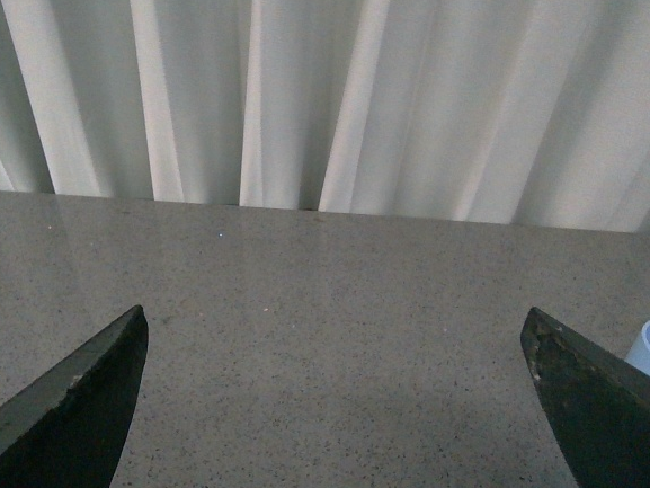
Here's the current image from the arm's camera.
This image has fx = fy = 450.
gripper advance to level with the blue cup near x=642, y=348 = 16.6cm
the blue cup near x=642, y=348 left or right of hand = Right
